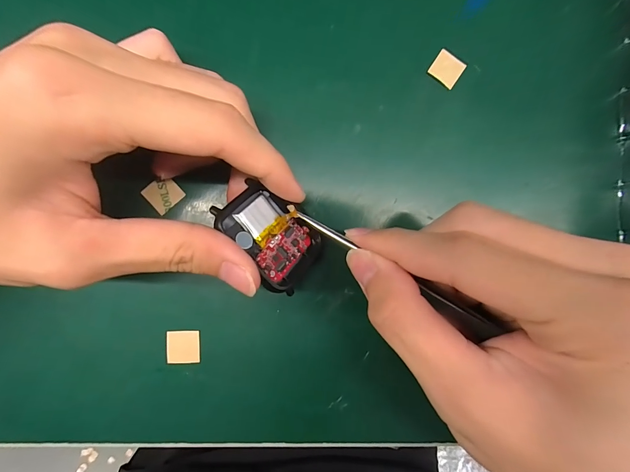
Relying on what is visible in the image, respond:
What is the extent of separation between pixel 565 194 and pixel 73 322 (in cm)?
28.4

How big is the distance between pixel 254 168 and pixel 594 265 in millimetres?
120

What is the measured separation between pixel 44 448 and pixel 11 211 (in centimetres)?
115.2

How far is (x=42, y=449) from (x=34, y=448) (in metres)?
0.025

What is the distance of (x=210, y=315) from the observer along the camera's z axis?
15.6cm

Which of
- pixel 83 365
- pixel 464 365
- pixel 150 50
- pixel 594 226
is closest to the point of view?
pixel 464 365

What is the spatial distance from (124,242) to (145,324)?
6.2 centimetres

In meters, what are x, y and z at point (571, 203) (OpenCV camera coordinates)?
(0.158, -0.020, 0.197)

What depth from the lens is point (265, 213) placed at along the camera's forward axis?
14.1 centimetres

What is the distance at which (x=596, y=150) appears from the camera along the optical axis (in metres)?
0.182

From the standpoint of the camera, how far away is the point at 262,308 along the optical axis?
0.157m

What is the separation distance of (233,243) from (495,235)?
9.5cm

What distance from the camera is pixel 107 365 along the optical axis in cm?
15.4

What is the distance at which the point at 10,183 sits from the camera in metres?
0.092

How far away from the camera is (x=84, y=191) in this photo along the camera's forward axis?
4.17 inches

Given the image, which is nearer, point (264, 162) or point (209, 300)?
point (264, 162)

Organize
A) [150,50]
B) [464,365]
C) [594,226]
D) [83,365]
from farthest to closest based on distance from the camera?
1. [594,226]
2. [83,365]
3. [150,50]
4. [464,365]

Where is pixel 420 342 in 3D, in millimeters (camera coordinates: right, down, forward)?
(36, 37, 110)

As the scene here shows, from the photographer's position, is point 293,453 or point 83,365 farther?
point 293,453

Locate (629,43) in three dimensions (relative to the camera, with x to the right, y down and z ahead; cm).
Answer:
(16.6, -10.2, 16.8)

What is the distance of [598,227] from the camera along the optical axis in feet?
0.594

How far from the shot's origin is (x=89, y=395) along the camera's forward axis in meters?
0.153
